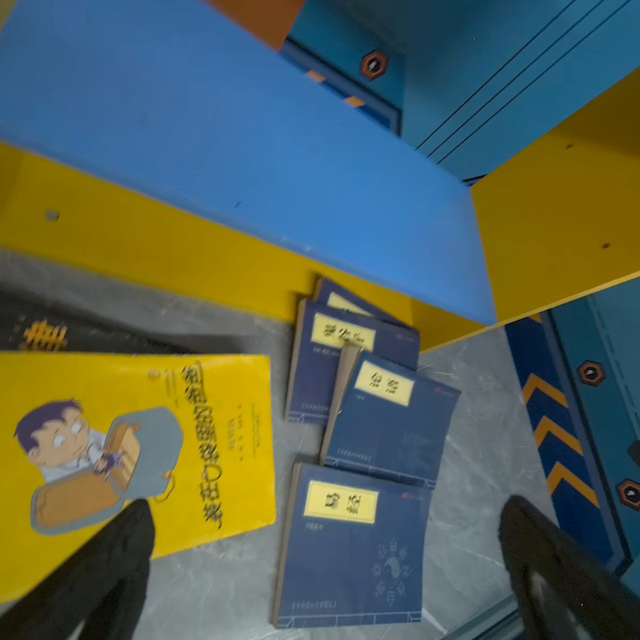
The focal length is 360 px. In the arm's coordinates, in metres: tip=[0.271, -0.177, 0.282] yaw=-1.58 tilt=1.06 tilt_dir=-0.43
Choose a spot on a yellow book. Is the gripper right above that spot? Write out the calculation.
Yellow book: pixel (95, 432)
Where the gripper would land: (179, 513)
Gap right in the picture ≈ -0.037 m
Gap up in the picture ≈ 0.050 m
Picture right, in the arm's axes = (cos(yaw), sin(yaw)) = (cos(-1.58), sin(-1.58)) = (-0.009, -1.000)
Picture up, in the arm's axes = (-sin(yaw), cos(yaw)) = (1.000, -0.009)
Move = gap right * picture right + gap up * picture up = -0.037 * (-0.009, -1.000) + 0.050 * (1.000, -0.009) = (0.050, 0.037) m
Goal = tip + move = (0.271, -0.177) + (0.050, 0.037) = (0.321, -0.140) m
Distance to move = sqrt(0.050^2 + 0.037^2) = 0.062 m
Lined up (within 0.02 m)? 0.062 >= 0.02, so no
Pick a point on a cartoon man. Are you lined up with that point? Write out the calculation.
Cartoon man: pixel (60, 441)
Where the gripper would land: (179, 513)
Gap right in the picture ≈ -0.057 m
Gap up in the picture ≈ 0.042 m
Picture right, in the arm's axes = (cos(yaw), sin(yaw)) = (cos(-1.58), sin(-1.58)) = (-0.009, -1.000)
Picture up, in the arm's axes = (-sin(yaw), cos(yaw)) = (1.000, -0.009)
Move = gap right * picture right + gap up * picture up = -0.057 * (-0.009, -1.000) + 0.042 * (1.000, -0.009) = (0.043, 0.057) m
Goal = tip + move = (0.271, -0.177) + (0.043, 0.057) = (0.314, -0.120) m
Distance to move = sqrt(0.043^2 + 0.057^2) = 0.071 m
Lined up (within 0.02 m)? 0.071 >= 0.02, so no
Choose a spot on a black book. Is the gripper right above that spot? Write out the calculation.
Black book: pixel (9, 323)
Where the gripper would land: (179, 513)
Gap right in the picture ≈ -0.108 m
Gap up in the picture ≈ 0.117 m
Picture right, in the arm's axes = (cos(yaw), sin(yaw)) = (cos(-1.58), sin(-1.58)) = (-0.009, -1.000)
Picture up, in the arm's axes = (-sin(yaw), cos(yaw)) = (1.000, -0.009)
Move = gap right * picture right + gap up * picture up = -0.108 * (-0.009, -1.000) + 0.117 * (1.000, -0.009) = (0.118, 0.107) m
Goal = tip + move = (0.271, -0.177) + (0.118, 0.107) = (0.389, -0.070) m
Distance to move = sqrt(0.118^2 + 0.107^2) = 0.159 m
Lined up (within 0.02 m)? 0.159 >= 0.02, so no
